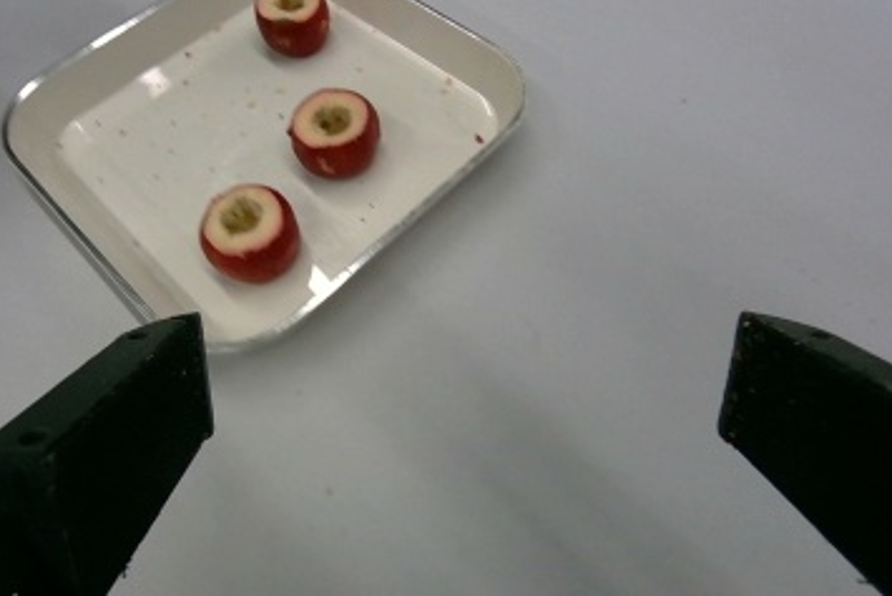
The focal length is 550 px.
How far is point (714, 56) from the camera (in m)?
0.22
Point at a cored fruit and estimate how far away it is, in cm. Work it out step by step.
Location: (250, 230)
Edges: (206, 256), (292, 214)
Span in pixels = sqrt((292 - 206)^2 + (256 - 214)^2) = 96 px
Real span: about 2.9 cm
Distance from the camera = focal length * real span / span in pixels = 550 * 2.9 / 96 = 16.6 cm
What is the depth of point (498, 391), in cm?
16.1
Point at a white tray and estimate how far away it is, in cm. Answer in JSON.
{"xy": [149, 124], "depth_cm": 21.2}
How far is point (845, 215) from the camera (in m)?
0.18
